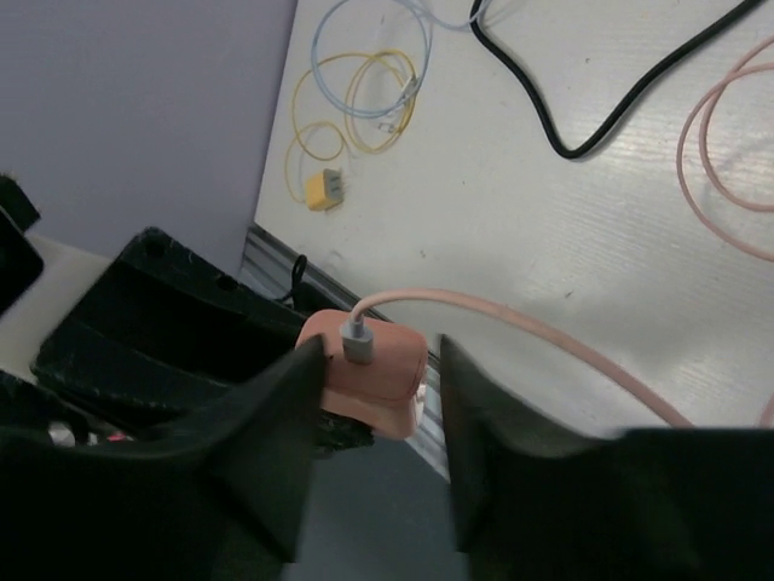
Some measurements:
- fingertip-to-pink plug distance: 15 mm
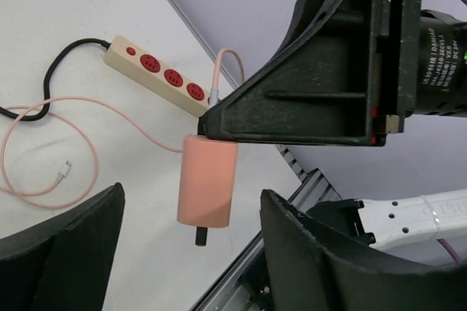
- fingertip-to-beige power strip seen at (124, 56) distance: 403 mm
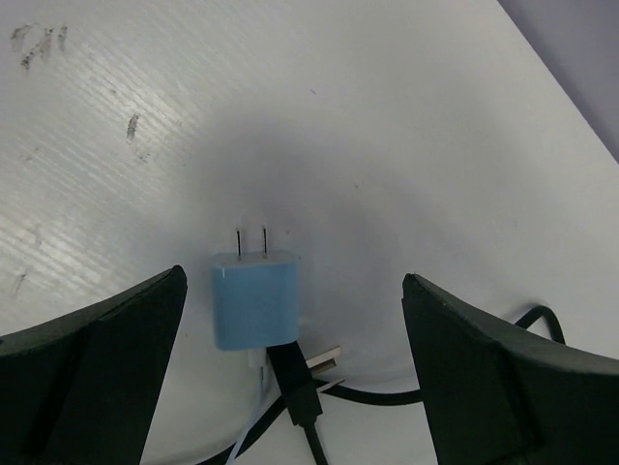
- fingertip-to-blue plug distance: 31 mm
